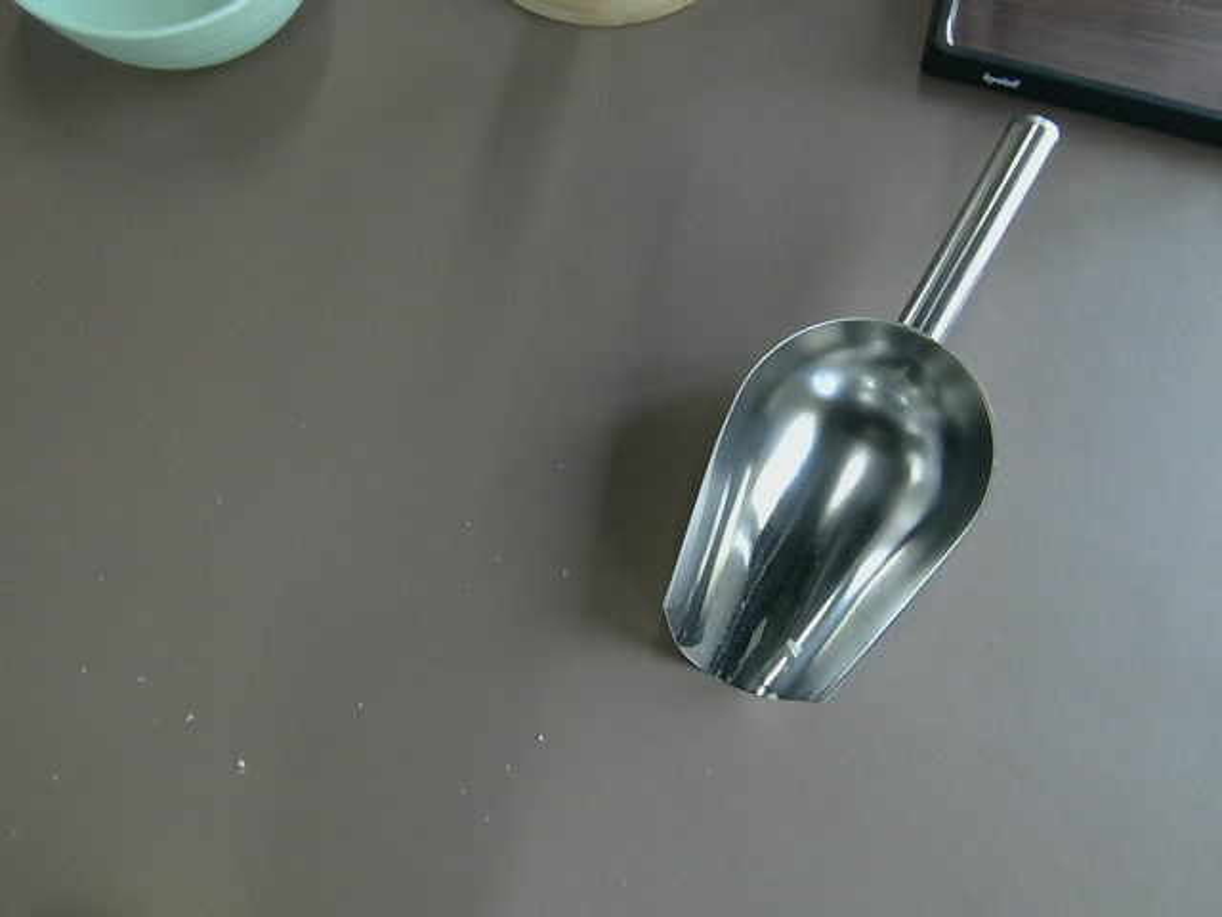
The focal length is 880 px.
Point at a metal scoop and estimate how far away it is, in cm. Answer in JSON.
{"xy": [846, 478], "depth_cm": 33.8}
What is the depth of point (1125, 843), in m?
0.33
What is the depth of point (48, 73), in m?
0.38
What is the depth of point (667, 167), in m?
0.38
